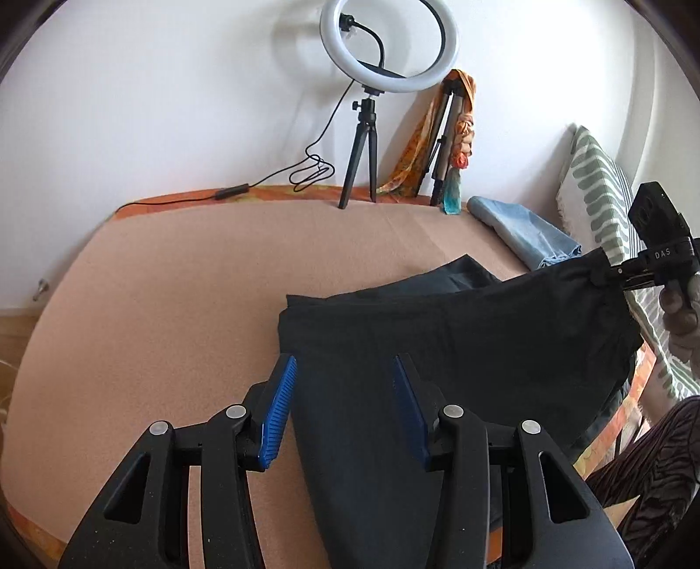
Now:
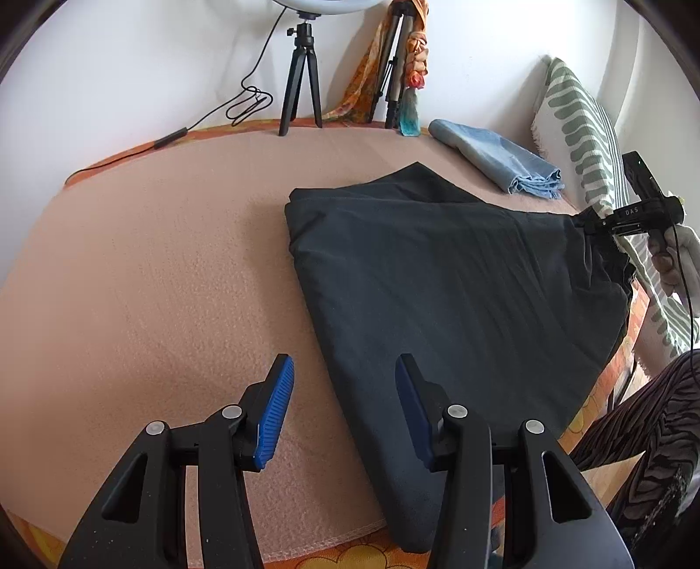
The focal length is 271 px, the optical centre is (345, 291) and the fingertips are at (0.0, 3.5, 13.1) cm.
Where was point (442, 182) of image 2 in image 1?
[486, 274]
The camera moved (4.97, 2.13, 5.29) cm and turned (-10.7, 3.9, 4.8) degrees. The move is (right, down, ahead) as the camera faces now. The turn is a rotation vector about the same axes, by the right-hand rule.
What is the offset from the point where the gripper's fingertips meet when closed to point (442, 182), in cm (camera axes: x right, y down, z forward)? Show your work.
In image 1: (486, 274)
Lens distortion: too large to triangulate
Estimated depth ≈ 27.0 cm
Right of the camera ≈ 10.8 cm
Down from the camera ≈ -12.2 cm
From the fingertips = (right, down, depth) - fingertips = (10.8, -12.2, 27.0) - (0.0, 3.5, 13.1) = (10.8, -15.7, 13.9) cm
Would the fingertips close on that exact spot? no
